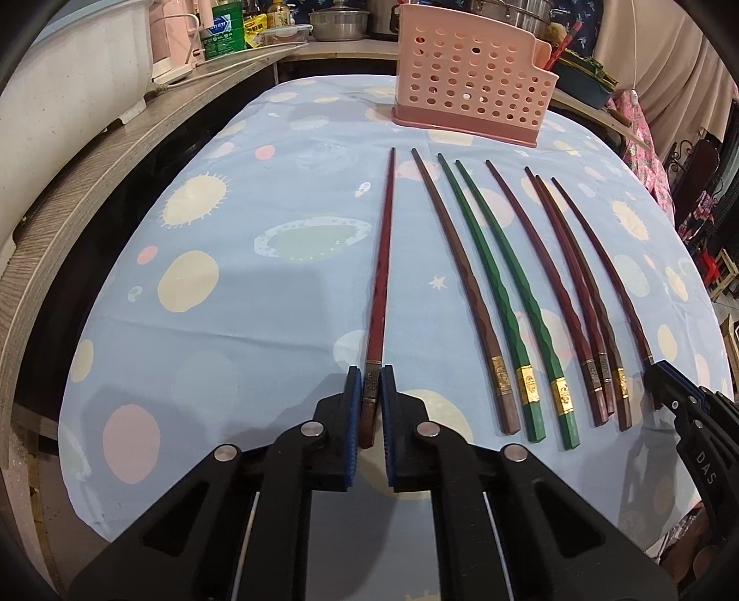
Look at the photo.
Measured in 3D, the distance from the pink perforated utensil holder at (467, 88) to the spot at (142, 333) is 354 mm.
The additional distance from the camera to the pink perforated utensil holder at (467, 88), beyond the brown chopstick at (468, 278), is 67 mm.
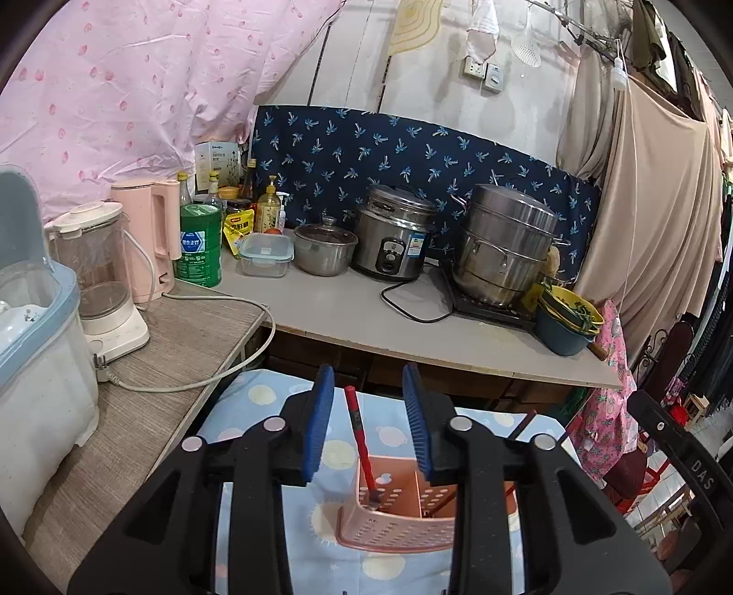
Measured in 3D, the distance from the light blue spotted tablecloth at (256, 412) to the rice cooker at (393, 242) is 567 mm.
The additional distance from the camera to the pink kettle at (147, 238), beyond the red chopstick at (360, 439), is 185 mm.
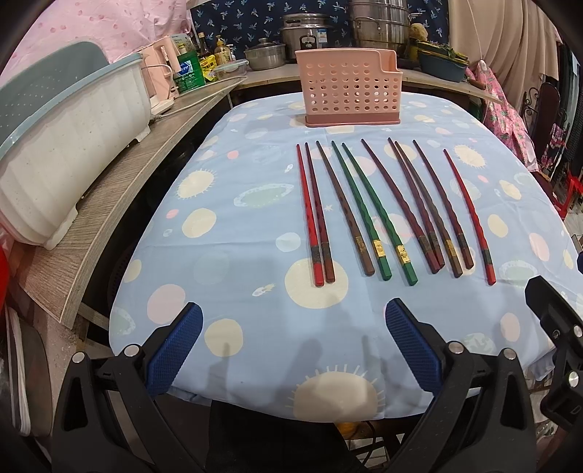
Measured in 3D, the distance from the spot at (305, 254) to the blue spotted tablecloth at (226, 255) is 81 mm.
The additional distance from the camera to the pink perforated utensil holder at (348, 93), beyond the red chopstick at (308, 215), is 82 mm.
